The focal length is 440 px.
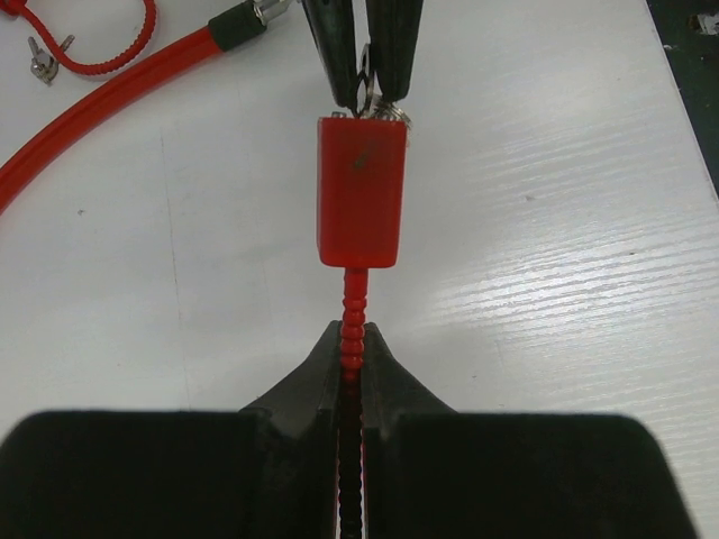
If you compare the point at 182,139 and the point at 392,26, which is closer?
the point at 392,26

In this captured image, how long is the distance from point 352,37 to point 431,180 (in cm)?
11.9

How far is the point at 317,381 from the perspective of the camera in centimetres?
9.2

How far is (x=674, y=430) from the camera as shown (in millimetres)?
160

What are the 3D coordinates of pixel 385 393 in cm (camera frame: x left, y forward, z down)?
(-0.4, 8.5, 2.3)

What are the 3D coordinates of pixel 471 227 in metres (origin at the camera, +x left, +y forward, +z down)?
(-0.047, 0.188, -0.021)

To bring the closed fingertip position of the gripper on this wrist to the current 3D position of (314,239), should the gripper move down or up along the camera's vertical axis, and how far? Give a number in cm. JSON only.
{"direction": "up", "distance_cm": 3.5}

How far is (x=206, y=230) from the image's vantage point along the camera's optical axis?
0.218m

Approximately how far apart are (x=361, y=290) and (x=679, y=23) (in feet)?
0.693

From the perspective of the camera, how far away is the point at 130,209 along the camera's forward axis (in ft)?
0.756

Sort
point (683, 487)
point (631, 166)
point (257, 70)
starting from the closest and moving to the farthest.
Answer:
point (683, 487) → point (631, 166) → point (257, 70)

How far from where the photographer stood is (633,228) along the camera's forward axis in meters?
0.174

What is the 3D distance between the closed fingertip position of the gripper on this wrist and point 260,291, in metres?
0.073

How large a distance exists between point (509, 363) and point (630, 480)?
15.2cm

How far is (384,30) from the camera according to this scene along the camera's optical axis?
0.268ft

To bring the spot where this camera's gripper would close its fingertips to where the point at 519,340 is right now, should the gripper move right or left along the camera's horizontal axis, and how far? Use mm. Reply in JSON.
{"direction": "right", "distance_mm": 67}

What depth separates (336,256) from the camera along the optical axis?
9.2cm

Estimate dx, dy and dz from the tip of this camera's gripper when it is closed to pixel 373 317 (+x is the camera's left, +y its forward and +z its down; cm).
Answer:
(-0.8, 4.3, 0.0)

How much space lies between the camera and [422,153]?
0.198 metres

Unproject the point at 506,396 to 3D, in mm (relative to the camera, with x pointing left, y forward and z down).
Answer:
(-58, 175, 49)

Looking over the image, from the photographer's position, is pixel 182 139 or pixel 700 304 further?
pixel 182 139

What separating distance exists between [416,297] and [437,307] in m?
0.010

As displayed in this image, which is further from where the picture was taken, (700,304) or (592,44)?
(592,44)

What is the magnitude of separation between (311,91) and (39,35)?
189 millimetres

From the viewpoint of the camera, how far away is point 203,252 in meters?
0.216

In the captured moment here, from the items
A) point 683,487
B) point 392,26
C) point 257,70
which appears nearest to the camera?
point 392,26

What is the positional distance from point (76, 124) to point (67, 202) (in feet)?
0.144
